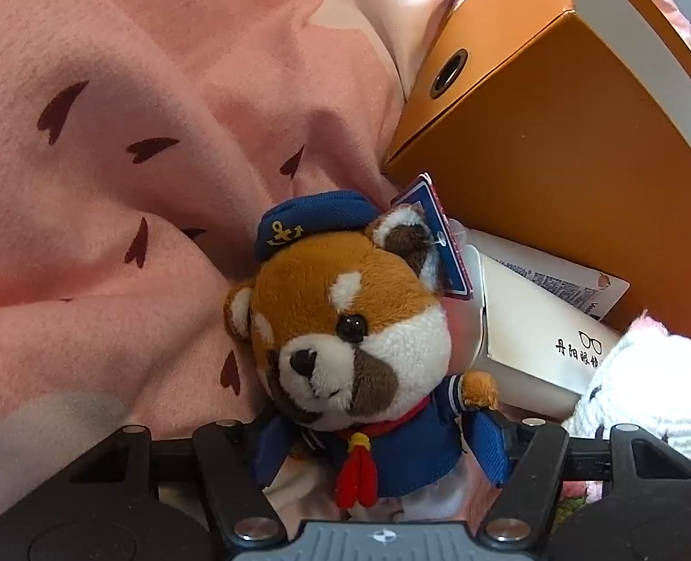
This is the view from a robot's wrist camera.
The camera is separated from the point at column 512, row 326 by six inches.
The Euclidean distance from the point at column 656, row 141 to the point at column 53, row 156 measures seven inches.
Looking through the camera, the point at column 639, row 287 is about eight inches away.
As the crow flies, the point at column 512, row 326 to the point at column 272, row 322 is four inches.
As far as I can tell, the point at column 656, row 141 is five inches from the camera.
The distance separating the point at column 321, row 112 and the point at column 639, row 287 is roughly seven inches.
